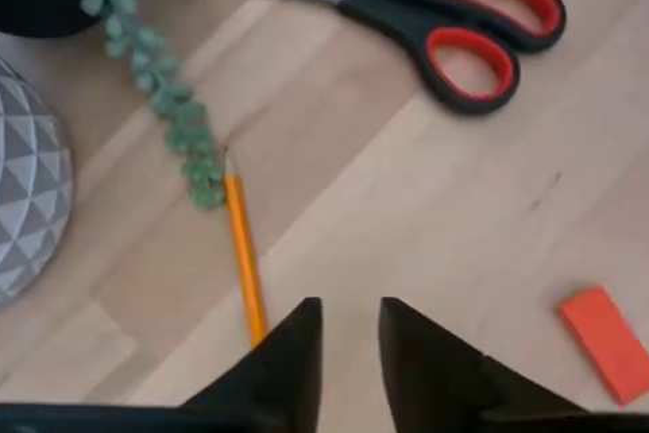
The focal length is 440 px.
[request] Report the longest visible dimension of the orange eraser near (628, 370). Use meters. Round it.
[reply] Roughly 0.05 m at its longest.
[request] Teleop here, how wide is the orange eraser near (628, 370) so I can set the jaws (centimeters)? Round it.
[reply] Approximately 2 cm.
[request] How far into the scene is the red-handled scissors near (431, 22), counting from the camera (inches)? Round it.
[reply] I'd estimate 8 in.
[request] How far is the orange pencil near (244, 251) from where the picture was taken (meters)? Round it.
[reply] I'd say 0.20 m.
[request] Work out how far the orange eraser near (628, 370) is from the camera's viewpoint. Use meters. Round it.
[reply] It's about 0.18 m away.
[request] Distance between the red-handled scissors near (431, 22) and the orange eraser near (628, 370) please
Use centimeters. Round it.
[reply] Roughly 17 cm.
